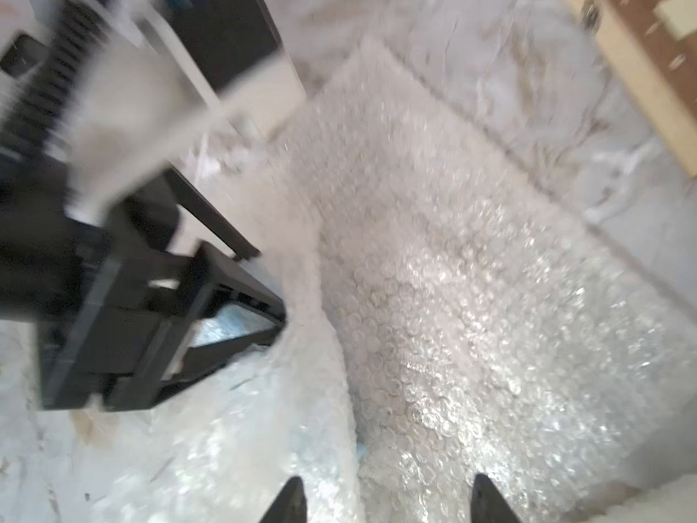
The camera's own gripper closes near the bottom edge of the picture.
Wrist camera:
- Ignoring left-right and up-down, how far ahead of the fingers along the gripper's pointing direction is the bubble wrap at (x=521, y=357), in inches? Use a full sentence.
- Only counting the approach direction, the bubble wrap at (x=521, y=357) is forward of the fingertip plane by 4.6 inches.
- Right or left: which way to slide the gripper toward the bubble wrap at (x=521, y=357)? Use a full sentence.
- Compared with the jaws, the bubble wrap at (x=521, y=357) is off to the right.
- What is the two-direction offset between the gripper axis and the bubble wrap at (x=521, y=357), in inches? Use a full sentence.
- The sideways and vertical offset from the gripper's axis to the bubble wrap at (x=521, y=357) is 3.1 inches right and 1.8 inches down.
